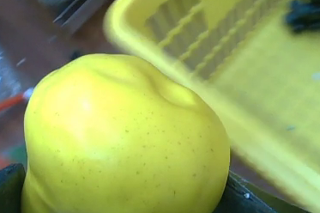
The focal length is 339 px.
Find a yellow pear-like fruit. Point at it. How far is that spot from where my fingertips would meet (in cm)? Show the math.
Where the fingertips would meet: at (115, 170), depth ≈ 14.9 cm
Yellow pear-like fruit: at (126, 149), depth ≈ 10.1 cm
Forward = object depth - fingertip depth = 10.1 - 14.9 = -4.8 cm
Right of the fingertips ≈ 0.4 cm
Down from the fingertips ≈ -1.2 cm
Total distance = sqrt(forward^2 + right^2 + down^2) = sqrt((-4.8)^2 + 0.4^2 + (-1.2)^2) = 5.0 cm
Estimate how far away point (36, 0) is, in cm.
41.1
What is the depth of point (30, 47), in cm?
56.6
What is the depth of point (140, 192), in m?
0.101
